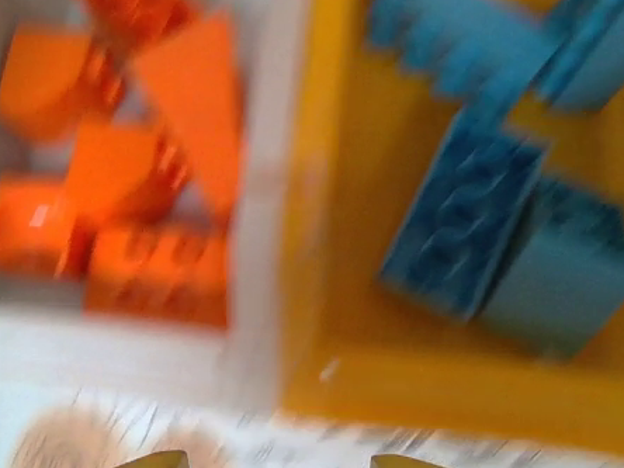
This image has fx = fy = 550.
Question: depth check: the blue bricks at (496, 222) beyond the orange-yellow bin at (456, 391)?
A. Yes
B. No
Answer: A.

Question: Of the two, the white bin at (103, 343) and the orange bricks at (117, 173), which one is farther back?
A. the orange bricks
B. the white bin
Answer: A.

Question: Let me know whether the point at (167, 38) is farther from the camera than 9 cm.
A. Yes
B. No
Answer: A.

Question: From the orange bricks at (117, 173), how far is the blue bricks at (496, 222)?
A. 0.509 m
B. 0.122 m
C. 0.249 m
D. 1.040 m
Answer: B.

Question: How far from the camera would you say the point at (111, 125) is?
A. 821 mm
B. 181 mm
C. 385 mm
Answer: B.

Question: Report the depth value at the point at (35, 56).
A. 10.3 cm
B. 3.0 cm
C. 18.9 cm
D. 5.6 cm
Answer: C.

